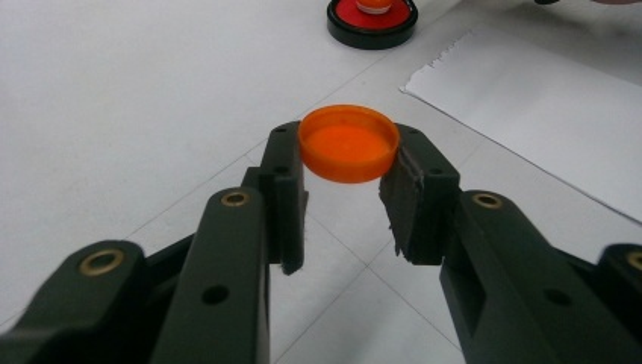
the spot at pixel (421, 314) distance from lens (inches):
5.4
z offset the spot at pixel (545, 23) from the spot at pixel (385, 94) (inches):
1.7
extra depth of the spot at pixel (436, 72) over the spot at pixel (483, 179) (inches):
1.9
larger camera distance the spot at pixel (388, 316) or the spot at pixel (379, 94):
spot at pixel (379, 94)
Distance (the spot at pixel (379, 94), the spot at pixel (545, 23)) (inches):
6.3
